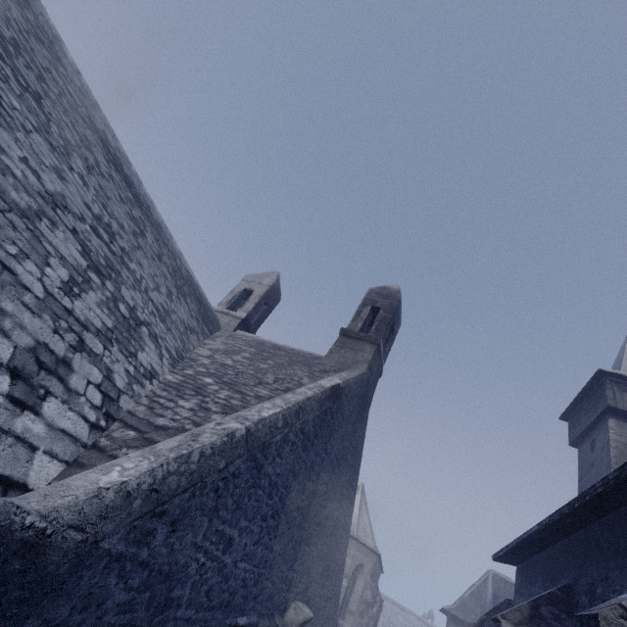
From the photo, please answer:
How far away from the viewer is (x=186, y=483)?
2807mm

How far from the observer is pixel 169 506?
2.69 m

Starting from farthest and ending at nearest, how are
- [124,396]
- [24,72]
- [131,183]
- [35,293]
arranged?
[131,183] > [24,72] > [124,396] > [35,293]

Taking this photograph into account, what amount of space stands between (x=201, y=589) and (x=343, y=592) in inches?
975

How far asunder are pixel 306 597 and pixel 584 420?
14098 mm

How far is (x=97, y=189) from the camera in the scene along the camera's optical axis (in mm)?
5465

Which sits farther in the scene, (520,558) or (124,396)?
(520,558)

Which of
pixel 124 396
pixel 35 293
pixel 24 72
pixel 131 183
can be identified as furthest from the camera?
pixel 131 183

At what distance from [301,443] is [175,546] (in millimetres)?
2598

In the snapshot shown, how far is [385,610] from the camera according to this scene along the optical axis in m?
64.8

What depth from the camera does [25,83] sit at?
14.6 ft

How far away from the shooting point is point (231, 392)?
5.33 meters

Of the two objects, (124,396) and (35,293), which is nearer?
(35,293)

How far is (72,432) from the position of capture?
293 cm

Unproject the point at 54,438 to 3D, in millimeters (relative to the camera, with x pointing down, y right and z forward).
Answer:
(1079, -2238, 2707)

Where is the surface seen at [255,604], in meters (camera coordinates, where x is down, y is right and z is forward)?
(4.91, -0.98, 5.29)

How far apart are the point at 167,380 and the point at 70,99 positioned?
18.9 ft

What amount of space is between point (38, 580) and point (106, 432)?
5.56 feet

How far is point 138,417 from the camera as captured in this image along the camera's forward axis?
3.82 meters

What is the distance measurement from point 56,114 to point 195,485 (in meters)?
6.11

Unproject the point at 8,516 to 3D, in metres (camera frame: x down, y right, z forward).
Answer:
(1.07, -1.61, 1.65)

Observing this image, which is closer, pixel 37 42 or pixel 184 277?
pixel 37 42

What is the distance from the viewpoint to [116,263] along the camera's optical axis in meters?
5.13
